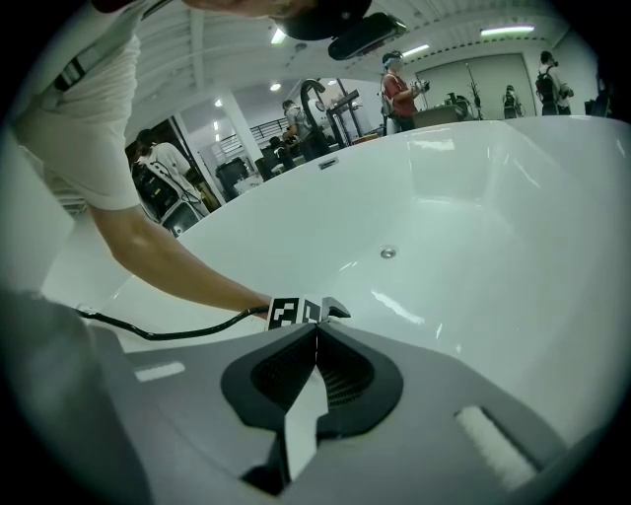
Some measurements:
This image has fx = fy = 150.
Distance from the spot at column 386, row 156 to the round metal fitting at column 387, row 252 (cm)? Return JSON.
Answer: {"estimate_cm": 56.5}
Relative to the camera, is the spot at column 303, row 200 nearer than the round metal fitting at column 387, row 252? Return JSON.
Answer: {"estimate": true}
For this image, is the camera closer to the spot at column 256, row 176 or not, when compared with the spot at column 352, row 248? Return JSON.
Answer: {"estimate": false}
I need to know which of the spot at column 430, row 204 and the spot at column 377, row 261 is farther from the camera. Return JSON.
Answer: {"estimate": "spot at column 430, row 204"}
